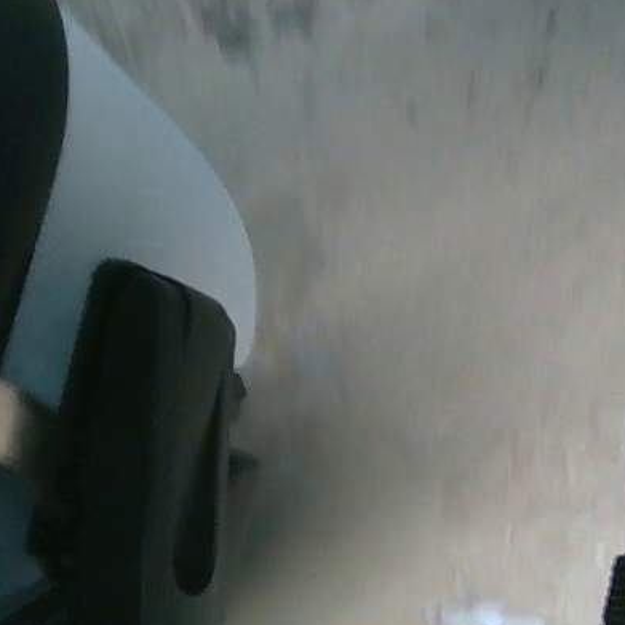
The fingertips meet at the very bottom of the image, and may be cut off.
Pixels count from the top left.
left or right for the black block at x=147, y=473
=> left
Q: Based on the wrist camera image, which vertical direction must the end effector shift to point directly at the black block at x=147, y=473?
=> up
